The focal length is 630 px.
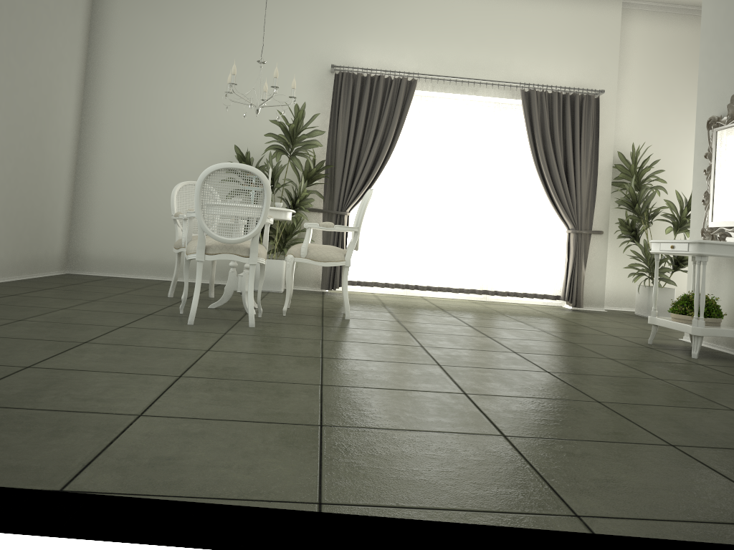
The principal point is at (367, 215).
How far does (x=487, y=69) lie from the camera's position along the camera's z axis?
7.74 metres

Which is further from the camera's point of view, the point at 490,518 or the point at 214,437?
the point at 214,437

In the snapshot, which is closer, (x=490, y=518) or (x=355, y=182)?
(x=490, y=518)

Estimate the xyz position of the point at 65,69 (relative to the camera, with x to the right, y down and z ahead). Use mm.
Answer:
(-3270, -1579, 6865)

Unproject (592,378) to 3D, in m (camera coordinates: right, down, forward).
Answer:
(1.17, 0.85, 3.28)

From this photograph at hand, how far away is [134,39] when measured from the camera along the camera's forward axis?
294 inches

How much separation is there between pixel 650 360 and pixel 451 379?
5.83ft

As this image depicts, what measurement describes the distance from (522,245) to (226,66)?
4.14 m

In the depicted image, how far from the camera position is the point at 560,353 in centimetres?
405

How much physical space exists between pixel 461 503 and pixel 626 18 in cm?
805

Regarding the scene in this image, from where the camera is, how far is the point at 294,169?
23.6ft

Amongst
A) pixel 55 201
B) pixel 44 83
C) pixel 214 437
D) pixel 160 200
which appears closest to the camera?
pixel 214 437

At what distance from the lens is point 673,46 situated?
823 cm

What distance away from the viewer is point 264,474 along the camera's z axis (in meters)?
1.62

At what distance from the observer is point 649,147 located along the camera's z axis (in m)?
8.16

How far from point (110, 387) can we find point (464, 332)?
290 cm

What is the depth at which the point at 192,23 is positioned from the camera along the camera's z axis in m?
7.52

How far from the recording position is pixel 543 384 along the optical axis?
9.89 ft

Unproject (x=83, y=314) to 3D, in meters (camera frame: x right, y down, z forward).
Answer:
(-1.88, 0.66, 4.19)

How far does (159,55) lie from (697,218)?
19.6ft

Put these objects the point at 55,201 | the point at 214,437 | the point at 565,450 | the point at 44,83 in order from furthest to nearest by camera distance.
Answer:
the point at 55,201 > the point at 44,83 > the point at 565,450 > the point at 214,437

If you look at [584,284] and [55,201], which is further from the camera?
[584,284]

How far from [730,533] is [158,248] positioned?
22.2 ft
